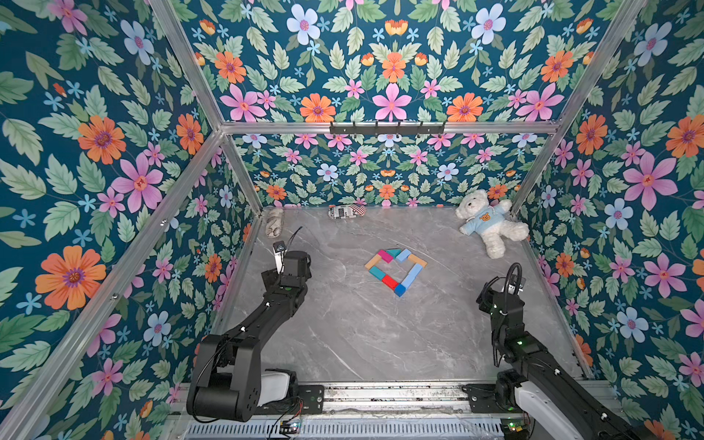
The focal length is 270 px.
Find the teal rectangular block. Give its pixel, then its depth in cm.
(375, 271), 101.7 cm
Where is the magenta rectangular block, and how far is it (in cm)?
(385, 256), 105.0 cm
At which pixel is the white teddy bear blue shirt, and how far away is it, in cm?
(484, 217), 107.7 cm
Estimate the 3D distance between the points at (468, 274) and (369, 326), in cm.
41.9
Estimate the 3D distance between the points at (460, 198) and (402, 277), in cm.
48.9
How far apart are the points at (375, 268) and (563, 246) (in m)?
0.681
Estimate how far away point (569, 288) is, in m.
0.935
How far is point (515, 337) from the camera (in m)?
0.651
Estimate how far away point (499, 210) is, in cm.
107.1
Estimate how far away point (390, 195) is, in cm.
120.8
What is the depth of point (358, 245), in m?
1.100
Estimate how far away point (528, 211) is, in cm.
116.9
